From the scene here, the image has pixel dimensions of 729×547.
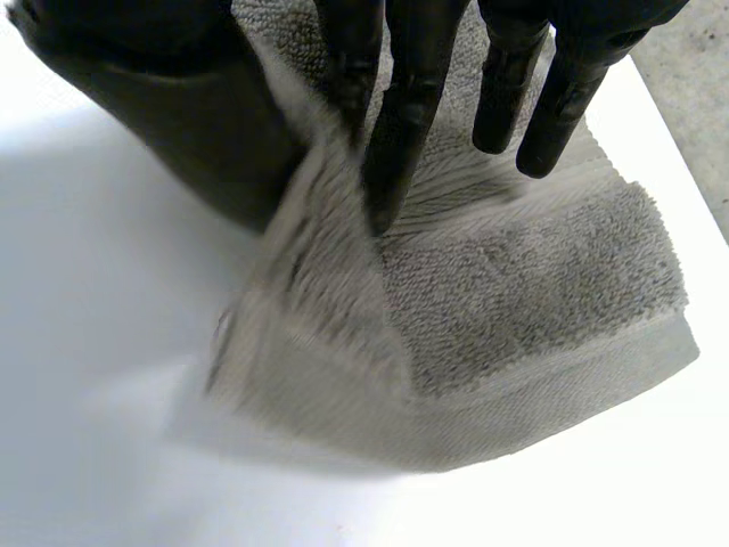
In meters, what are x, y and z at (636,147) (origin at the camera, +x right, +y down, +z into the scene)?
(0.322, -0.143, 0.520)

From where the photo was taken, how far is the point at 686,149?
57.0cm

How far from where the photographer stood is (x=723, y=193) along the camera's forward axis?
0.555 meters

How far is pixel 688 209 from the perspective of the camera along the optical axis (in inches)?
21.27

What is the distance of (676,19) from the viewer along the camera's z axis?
1.792 feet

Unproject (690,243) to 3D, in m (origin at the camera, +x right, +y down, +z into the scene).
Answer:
(0.387, -0.031, 0.521)

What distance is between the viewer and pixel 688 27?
1.771 feet

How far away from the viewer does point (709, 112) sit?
0.546m

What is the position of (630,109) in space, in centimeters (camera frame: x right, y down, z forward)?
(32.6, -19.3, 53.7)

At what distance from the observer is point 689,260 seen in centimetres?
51.2

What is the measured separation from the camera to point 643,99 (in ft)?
1.836

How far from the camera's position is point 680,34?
1.793 ft
